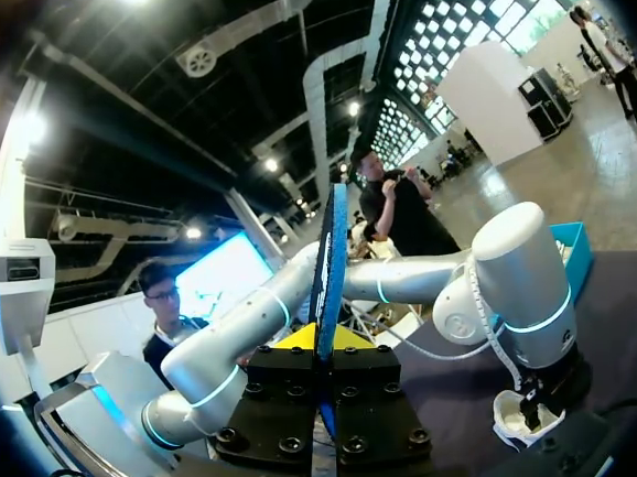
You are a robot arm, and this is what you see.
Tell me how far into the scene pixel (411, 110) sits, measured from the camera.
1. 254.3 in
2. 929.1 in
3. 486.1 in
1.

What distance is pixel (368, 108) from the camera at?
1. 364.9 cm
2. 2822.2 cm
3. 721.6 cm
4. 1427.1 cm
3.

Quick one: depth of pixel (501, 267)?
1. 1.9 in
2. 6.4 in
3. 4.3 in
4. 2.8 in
2.

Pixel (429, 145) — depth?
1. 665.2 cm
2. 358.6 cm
1.

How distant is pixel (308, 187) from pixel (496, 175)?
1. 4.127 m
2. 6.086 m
2.

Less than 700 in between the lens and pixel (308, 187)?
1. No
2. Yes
2.

